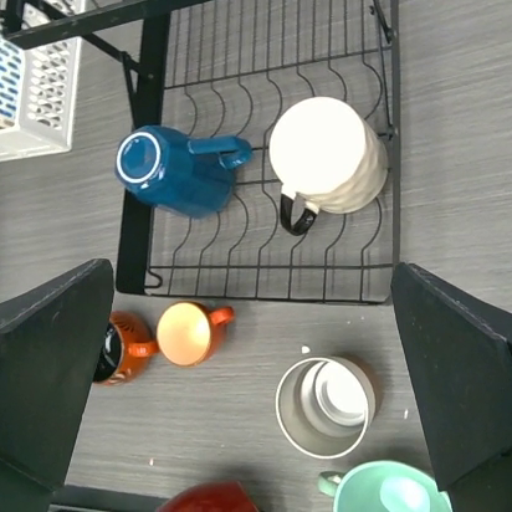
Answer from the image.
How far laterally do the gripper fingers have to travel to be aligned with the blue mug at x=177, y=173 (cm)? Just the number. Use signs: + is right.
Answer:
-7.2
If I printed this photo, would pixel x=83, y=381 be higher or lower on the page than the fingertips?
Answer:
lower
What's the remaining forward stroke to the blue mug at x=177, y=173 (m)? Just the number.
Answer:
0.229
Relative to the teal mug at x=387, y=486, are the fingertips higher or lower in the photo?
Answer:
higher
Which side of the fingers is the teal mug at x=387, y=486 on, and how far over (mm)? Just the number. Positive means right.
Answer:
116
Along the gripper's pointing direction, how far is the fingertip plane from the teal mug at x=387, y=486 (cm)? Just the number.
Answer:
0.6
